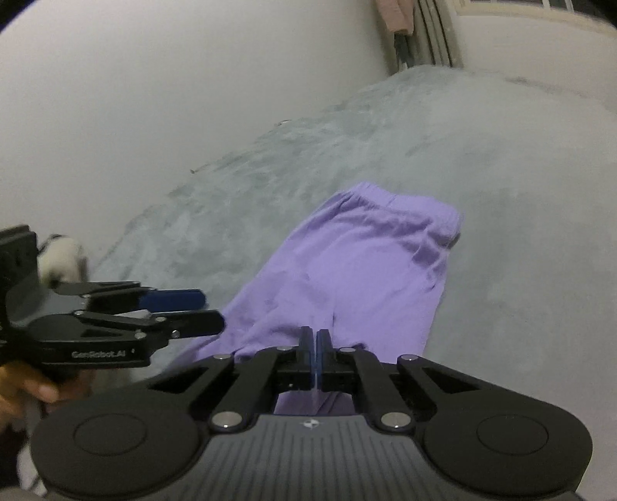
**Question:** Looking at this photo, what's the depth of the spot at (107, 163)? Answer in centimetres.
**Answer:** 89.4 centimetres

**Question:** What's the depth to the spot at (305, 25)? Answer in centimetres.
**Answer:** 128.8 centimetres

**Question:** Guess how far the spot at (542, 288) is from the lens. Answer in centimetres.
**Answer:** 16.3 centimetres

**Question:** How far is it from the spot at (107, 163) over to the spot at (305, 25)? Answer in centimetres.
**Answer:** 137.6 centimetres

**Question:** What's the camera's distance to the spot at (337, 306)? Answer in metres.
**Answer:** 0.189 metres

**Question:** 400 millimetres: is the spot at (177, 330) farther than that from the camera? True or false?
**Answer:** false

